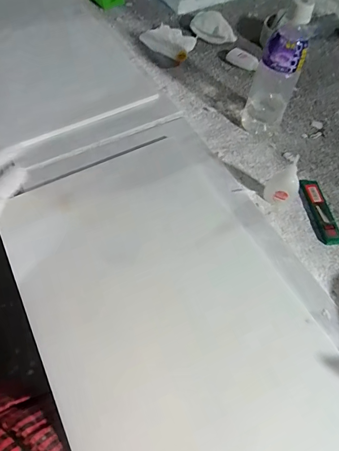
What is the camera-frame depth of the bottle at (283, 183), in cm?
48.9
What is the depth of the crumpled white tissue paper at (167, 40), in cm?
73.4
